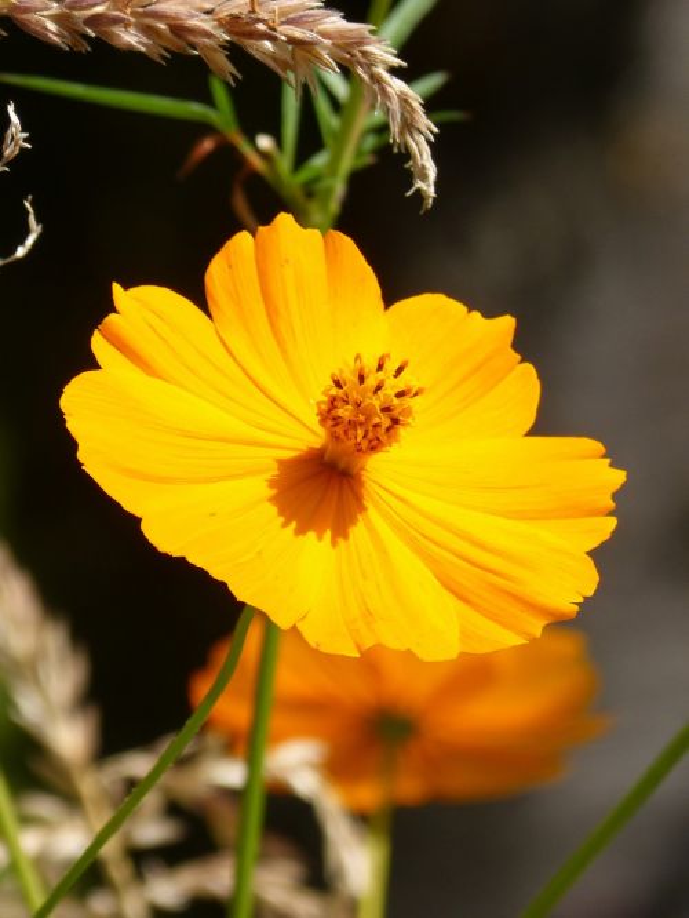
What distance is the yellow flower @ 343,454 from the camera at, in cm?
24.8 centimetres

What distance is the flower disc florets from the camera at, in cm?
23.8 centimetres

What distance is the blurred background flower @ 419,716 from the camera at, in cm?
31.6 centimetres

What distance is the flower petal @ 502,527 from the camera at, in cm?
24.0 centimetres

What distance is the point at 305,405 from the camera at, in cm?
25.0 centimetres

